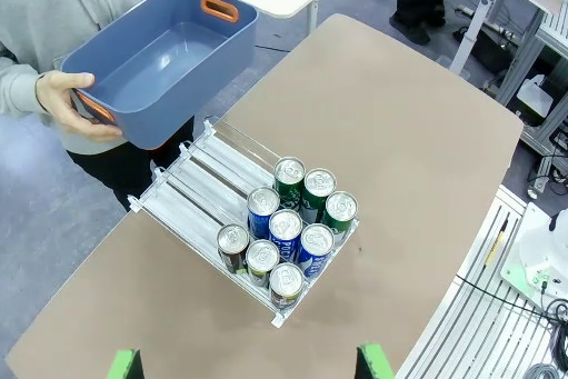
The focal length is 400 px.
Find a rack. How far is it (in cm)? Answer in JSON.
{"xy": [196, 196], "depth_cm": 78.3}
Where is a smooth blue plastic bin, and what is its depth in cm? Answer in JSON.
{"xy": [166, 57], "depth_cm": 64.6}
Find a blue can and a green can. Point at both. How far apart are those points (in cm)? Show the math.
Blue can: at (317, 238), depth ≈ 59.7 cm
Green can: at (289, 171), depth ≈ 64.2 cm
Offset across the image ≈ 11.3 cm
Depth offset = 64.2 - 59.7 = 4.5 cm
Distance = √(offset across the image² + depth offset²) = √(11.3² + 4.5²) = 12.2 cm
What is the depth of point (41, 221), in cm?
177.2
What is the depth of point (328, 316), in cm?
69.2
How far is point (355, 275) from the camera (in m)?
0.72
